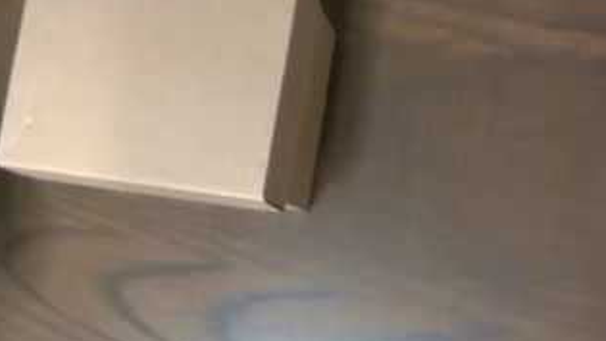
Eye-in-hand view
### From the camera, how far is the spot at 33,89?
409 millimetres

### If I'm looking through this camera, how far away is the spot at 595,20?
419 millimetres

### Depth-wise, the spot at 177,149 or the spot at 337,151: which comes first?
the spot at 177,149

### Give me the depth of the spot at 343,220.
443 millimetres

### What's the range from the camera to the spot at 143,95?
383 millimetres

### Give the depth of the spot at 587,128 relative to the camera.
410 millimetres

